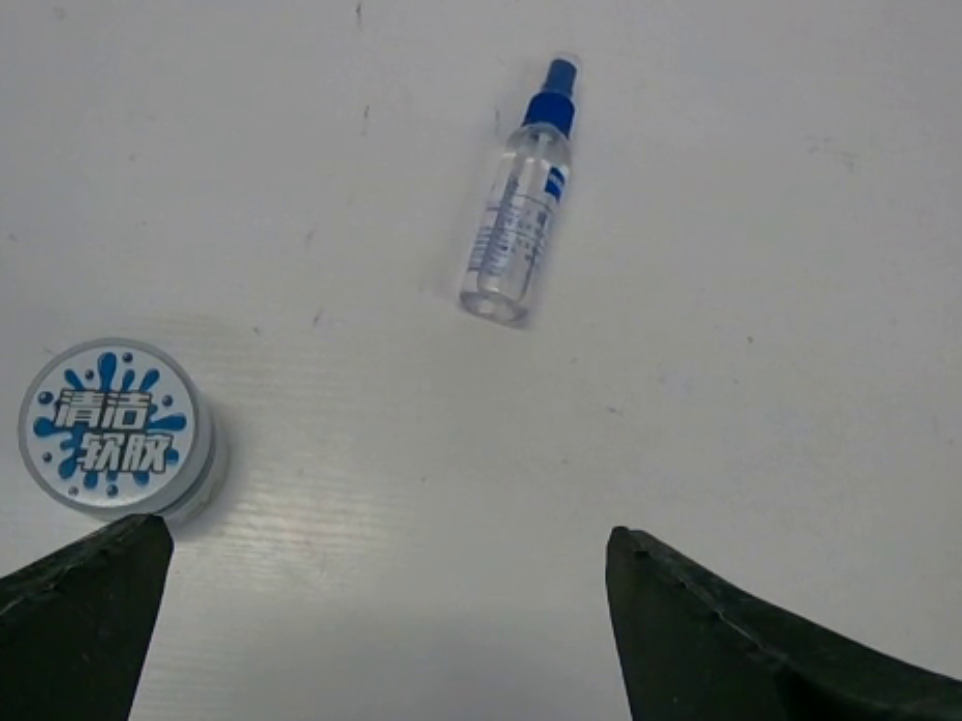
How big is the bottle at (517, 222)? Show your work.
True size ≈ 13.0 cm
Opposite edges: (489, 318), (566, 57)
Size in the image = √((566 − 489)² + (318 − 57)²) = 272 px
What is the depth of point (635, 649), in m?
0.129
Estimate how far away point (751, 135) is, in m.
0.409
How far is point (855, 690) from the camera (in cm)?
7.2
